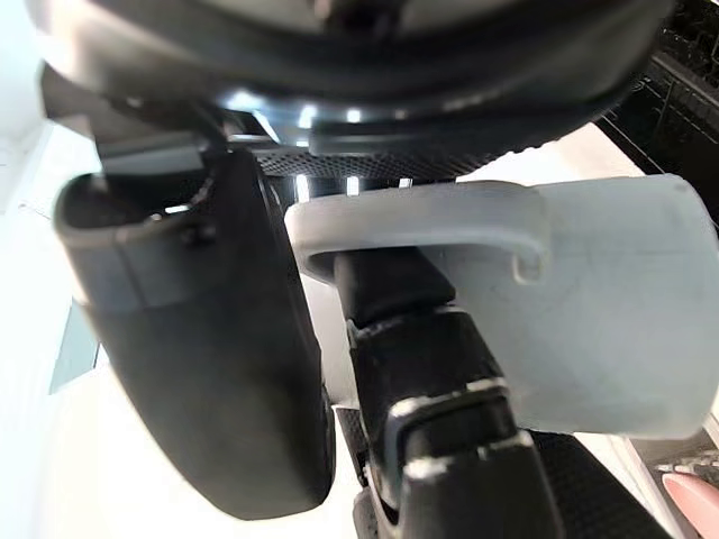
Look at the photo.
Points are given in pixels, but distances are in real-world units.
distance from the point at <602, 236> to the point at <660, 208>: 16 mm.
viewer distance to the point at <646, 290>: 75 mm.
spatial distance the point at <242, 509> to the point at <646, 290>: 100 mm.
the point at <385, 64> vs the point at <660, 208> farther: The point at <660, 208>.
the point at <269, 253> z-depth: 54 mm.
depth of the point at <602, 236>: 76 mm.
